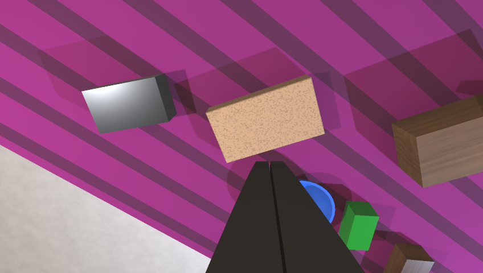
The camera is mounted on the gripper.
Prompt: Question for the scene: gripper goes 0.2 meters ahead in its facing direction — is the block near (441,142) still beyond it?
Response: No.

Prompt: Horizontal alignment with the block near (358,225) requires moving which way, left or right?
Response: right

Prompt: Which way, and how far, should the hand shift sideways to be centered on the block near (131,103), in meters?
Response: 0.123 left

